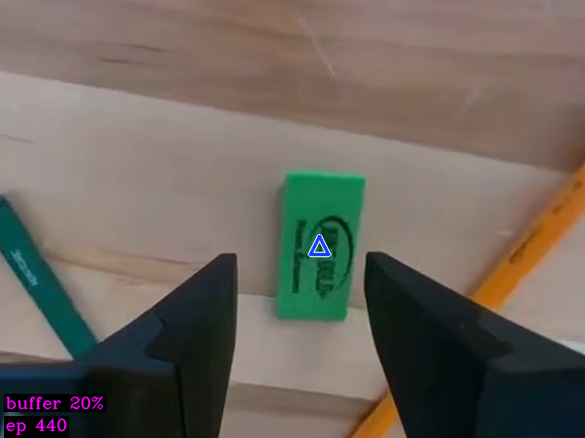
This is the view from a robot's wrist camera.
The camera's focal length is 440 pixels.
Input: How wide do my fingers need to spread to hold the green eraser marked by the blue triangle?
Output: 21 mm
